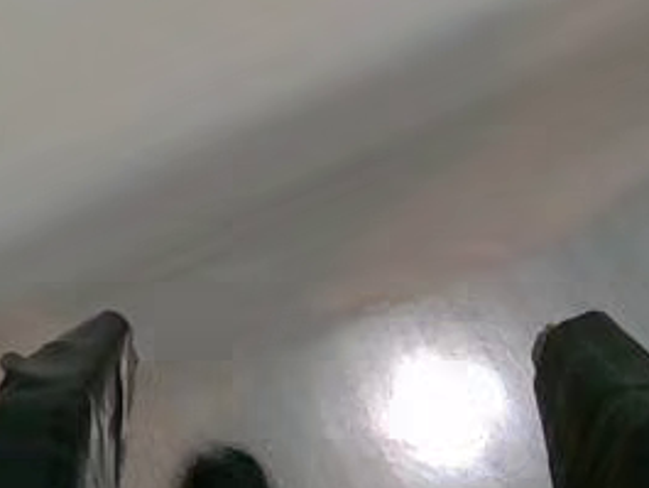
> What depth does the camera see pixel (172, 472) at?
around 68.2 cm
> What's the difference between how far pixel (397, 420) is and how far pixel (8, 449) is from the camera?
around 62.2 cm
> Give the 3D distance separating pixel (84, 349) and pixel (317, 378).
around 60.1 cm
